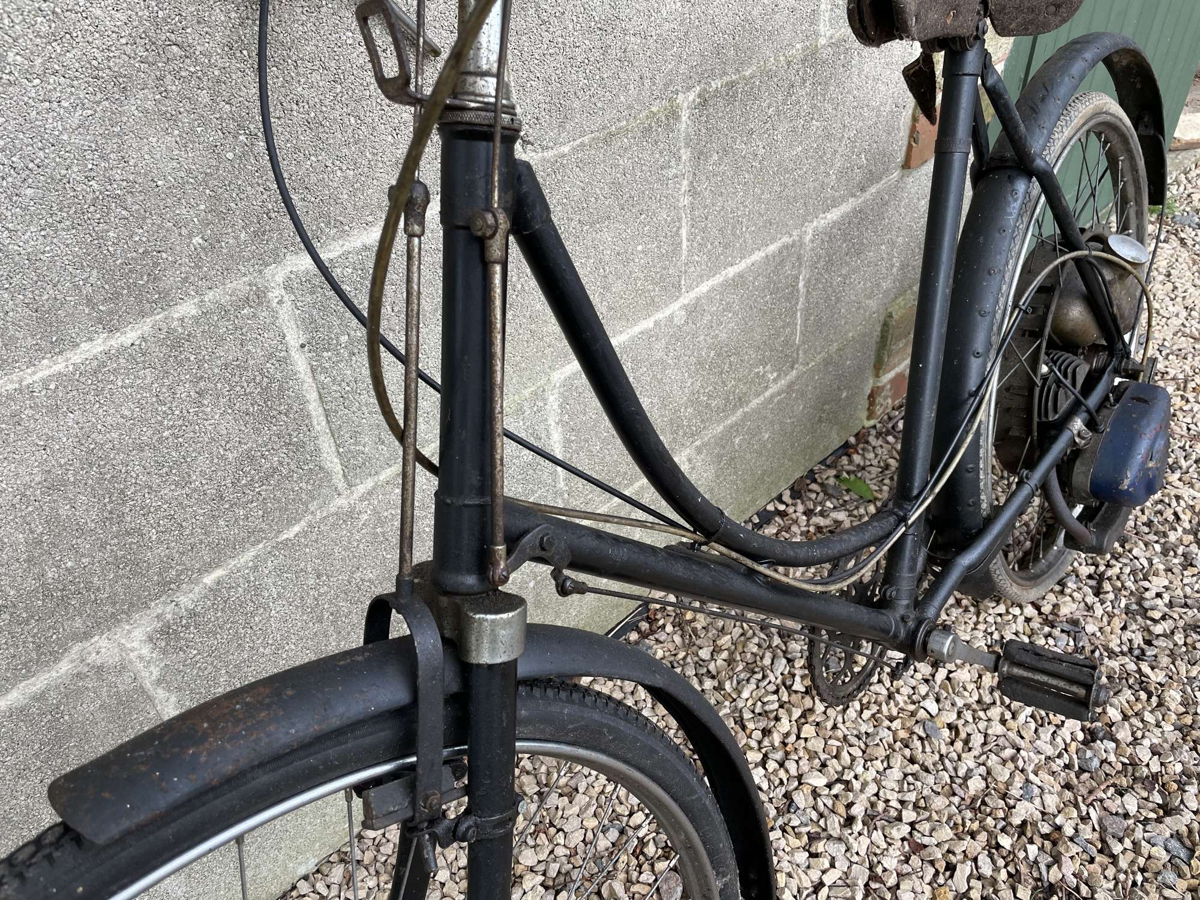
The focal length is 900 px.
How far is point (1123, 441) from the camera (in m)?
1.11
